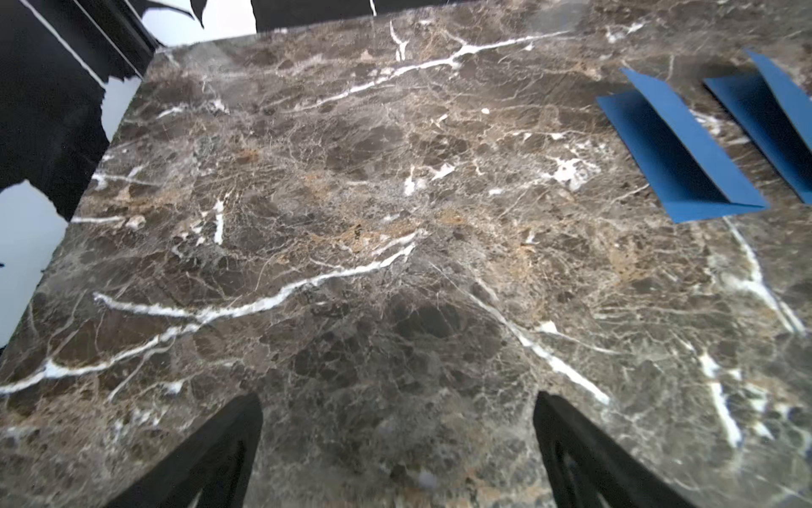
Check whether the blue paper @ (700,186) sits less than 0.5 m away from the jaw tips. -> Yes.
